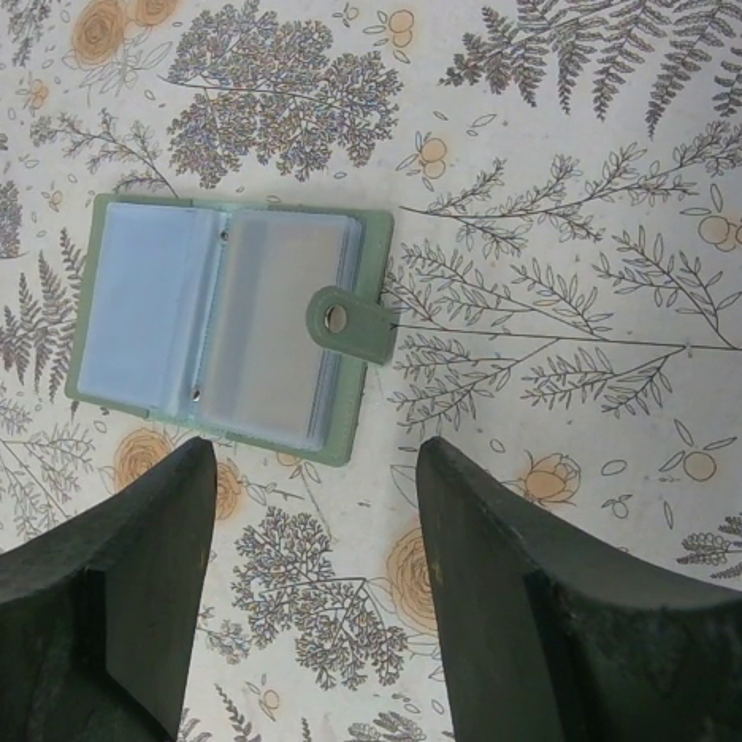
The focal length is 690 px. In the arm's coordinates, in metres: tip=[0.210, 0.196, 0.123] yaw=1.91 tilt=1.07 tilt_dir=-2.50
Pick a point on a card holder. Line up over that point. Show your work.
Card holder: at (235, 322)
Where the gripper would land: (472, 453)
Error right in the picture ~ -0.098 m
Error up in the picture ~ 0.056 m
Picture right, in the arm's axes = (cos(yaw), sin(yaw)) = (cos(1.91), sin(1.91)) = (-0.333, 0.943)
Picture up, in the arm's axes = (-sin(yaw), cos(yaw)) = (-0.943, -0.333)
Move = error right * picture right + error up * picture up = -0.098 * (-0.333, 0.943) + 0.056 * (-0.943, -0.333) = (-0.020, -0.111) m
New position = tip + move = (0.210, 0.196) + (-0.020, -0.111) = (0.190, 0.085) m
Length of the move = sqrt((-0.020)**2 + (-0.111)**2) = 0.113 m
Lined up already (within 0.02 m)? 0.113 >= 0.02, so no
